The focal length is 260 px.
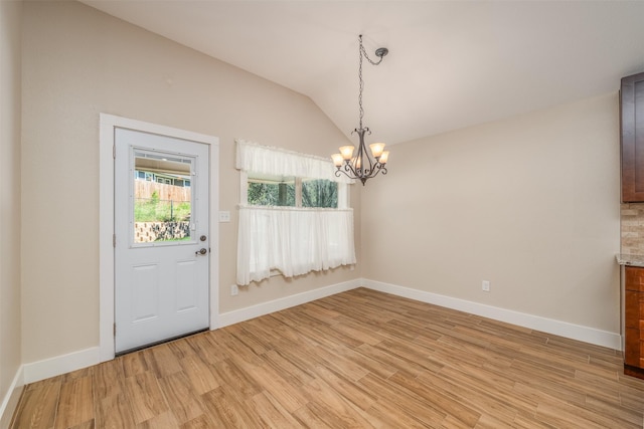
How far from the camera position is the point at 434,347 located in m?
2.65

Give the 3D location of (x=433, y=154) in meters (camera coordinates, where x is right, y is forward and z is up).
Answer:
(1.69, 3.94, 0.92)

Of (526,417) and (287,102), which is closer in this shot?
(526,417)

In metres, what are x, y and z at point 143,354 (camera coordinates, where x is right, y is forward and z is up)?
(-1.72, 2.50, -1.35)

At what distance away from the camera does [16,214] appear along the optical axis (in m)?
1.94

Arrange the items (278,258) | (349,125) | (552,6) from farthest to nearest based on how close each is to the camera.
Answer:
(349,125)
(278,258)
(552,6)

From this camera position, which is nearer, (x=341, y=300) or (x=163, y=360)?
(x=163, y=360)

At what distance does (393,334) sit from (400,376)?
795mm

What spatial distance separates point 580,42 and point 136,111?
4.23m

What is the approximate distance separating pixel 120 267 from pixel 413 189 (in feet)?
12.9

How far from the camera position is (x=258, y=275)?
11.1 feet

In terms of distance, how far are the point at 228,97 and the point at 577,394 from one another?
436cm

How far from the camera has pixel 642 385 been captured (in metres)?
2.04

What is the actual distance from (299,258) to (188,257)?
4.96 ft

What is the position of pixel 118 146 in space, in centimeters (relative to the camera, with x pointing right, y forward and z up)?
(-195, 248, 65)

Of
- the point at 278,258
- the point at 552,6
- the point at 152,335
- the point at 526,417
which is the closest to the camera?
the point at 526,417

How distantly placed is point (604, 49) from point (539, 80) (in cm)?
47

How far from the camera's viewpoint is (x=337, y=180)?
4434mm

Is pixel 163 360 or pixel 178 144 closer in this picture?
pixel 163 360

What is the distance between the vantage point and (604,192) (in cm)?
266

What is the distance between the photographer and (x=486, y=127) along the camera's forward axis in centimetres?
343

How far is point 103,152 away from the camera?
239cm

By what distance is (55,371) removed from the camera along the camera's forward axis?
2166 millimetres
